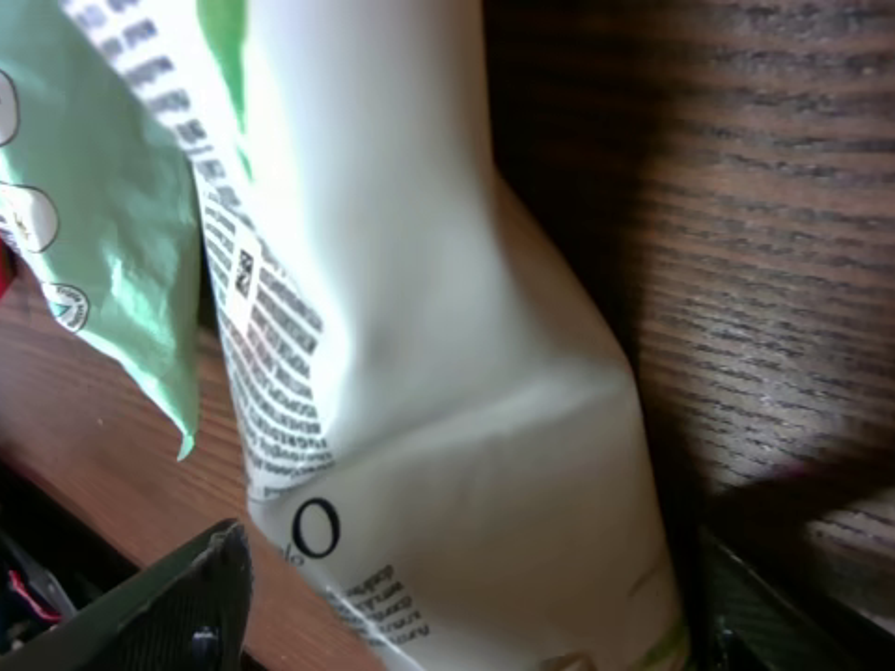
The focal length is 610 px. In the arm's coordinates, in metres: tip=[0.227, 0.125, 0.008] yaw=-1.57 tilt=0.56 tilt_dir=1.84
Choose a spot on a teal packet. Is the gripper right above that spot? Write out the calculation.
Teal packet: at (75, 164)
Where the gripper would land: (468, 554)
Error right in the picture ≈ -0.078 m
Error up in the picture ≈ 0.049 m
Picture right, in the arm's axes = (cos(yaw), sin(yaw)) = (cos(-1.57), sin(-1.57)) = (0.001, -1.000)
Picture up, in the arm's axes = (-sin(yaw), cos(yaw)) = (1.000, 0.001)
Move = error right × picture right + error up × picture up = -0.078 × (0.001, -1.000) + 0.049 × (1.000, 0.001) = (0.049, 0.078) m
Goal = tip + move = (0.227, 0.125) + (0.049, 0.078) = (0.276, 0.203) m
Length of the move = √(0.049² + 0.078²) = 0.092 m
Lined up (within 0.02 m)? 0.092 ≥ 0.02, so no
